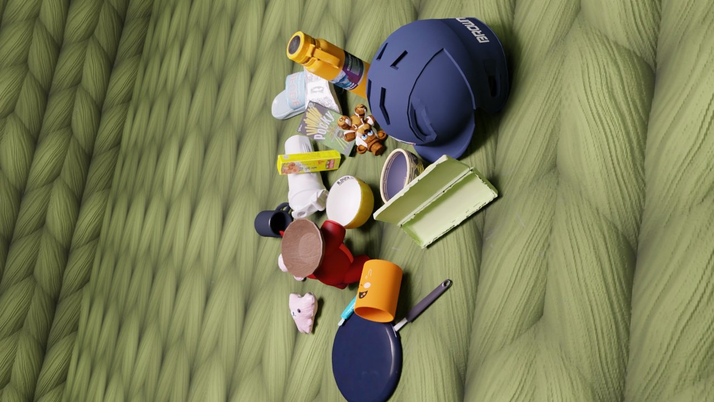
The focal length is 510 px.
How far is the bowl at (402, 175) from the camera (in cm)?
100.9
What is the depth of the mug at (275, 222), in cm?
135.4
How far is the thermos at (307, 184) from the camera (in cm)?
127.0
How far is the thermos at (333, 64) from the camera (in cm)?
112.7
